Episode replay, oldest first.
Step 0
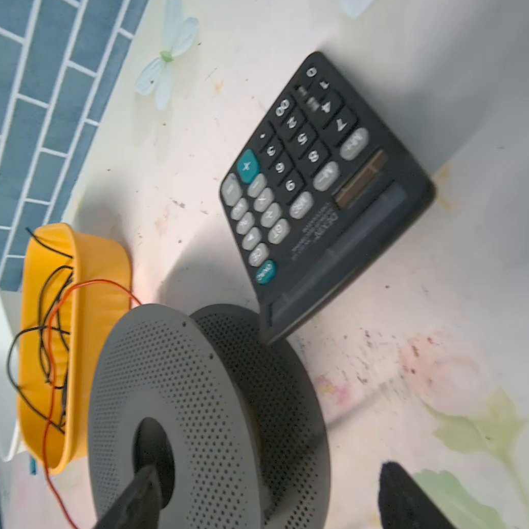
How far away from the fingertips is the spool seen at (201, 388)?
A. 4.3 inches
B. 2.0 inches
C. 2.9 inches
A.
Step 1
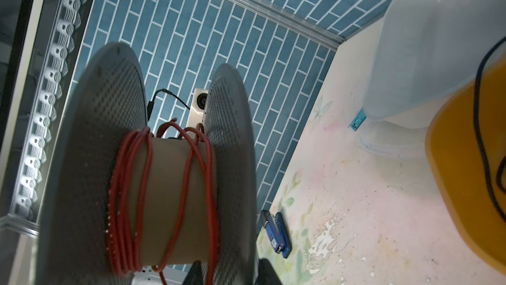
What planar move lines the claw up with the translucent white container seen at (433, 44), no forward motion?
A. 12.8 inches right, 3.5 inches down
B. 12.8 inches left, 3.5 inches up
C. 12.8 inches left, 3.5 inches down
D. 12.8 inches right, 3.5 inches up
D.
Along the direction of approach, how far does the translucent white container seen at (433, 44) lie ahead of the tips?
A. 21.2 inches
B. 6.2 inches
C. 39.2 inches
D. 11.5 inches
D.
